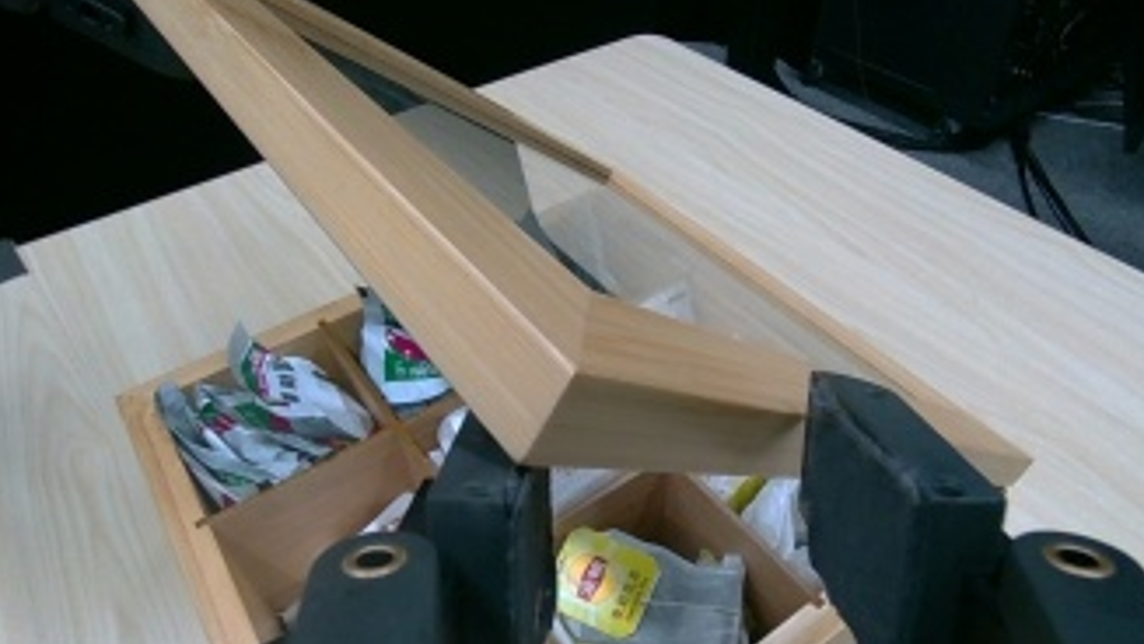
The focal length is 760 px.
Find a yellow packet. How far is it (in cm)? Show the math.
Position in the image: (603, 568)
Edges: (584, 624), (618, 543)
Size in the image = √((618 - 584)² + (624 - 543)²) = 88 px
Real size ≈ 2.7 cm
Depth = focal length · real size / size in the image = 760 · 2.7 / 88 = 23.3 cm
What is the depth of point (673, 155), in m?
0.539
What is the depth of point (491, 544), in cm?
7.1
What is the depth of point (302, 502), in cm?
26.5
